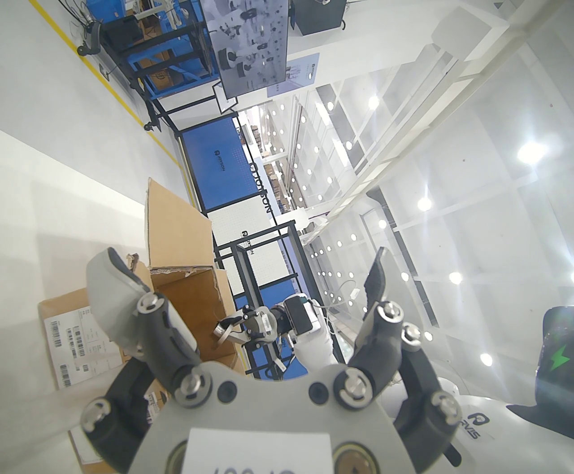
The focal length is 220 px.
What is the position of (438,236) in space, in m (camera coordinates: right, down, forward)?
(3.427, -0.100, 4.352)

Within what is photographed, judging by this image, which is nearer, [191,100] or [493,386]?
[191,100]

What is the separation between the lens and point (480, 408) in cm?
36.5

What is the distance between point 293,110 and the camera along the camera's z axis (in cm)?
475.1

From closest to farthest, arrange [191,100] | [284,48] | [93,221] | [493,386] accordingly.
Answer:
[93,221]
[284,48]
[191,100]
[493,386]

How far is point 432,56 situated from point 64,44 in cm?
532.6

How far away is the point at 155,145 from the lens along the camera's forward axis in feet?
8.680

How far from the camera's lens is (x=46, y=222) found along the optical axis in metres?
0.307

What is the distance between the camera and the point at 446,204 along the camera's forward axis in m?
4.138

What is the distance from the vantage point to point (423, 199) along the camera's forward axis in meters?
4.428

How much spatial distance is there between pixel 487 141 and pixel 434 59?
1.780 meters

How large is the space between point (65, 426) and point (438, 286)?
578.9 cm

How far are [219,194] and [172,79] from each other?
1.670 meters

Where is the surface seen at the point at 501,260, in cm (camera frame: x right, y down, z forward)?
(406.2, 33.9, 358.5)

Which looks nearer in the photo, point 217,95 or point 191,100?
point 217,95

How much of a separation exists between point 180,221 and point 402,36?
16.083 feet

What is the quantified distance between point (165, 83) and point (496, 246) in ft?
19.599

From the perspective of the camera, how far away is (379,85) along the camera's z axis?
13.620 ft

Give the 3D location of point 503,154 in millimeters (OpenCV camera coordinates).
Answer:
(4053, -1525, 3472)

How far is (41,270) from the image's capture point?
0.276 metres

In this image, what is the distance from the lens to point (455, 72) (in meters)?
3.464

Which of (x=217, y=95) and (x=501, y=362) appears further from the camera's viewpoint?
(x=501, y=362)

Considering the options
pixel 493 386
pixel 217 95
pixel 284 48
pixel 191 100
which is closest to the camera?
pixel 284 48
